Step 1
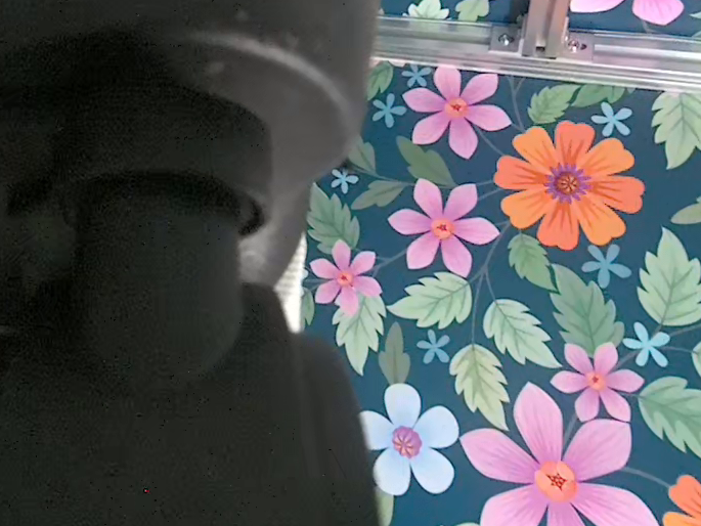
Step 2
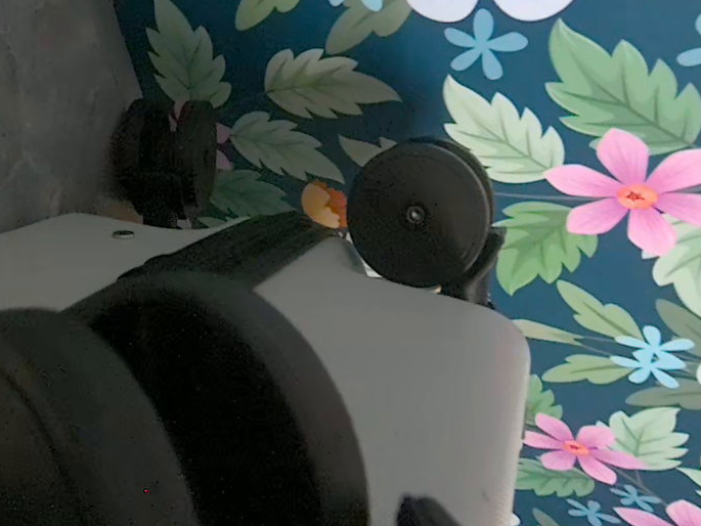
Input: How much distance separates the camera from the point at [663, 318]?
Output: 0.444m
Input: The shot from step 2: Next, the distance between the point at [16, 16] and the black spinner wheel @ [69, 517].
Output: 0.250m
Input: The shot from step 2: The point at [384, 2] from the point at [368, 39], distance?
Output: 0.022m
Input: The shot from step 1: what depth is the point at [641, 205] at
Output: 0.676m
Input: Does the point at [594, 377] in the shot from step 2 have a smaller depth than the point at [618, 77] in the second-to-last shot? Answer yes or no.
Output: Yes
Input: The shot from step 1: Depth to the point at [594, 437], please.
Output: 0.649m
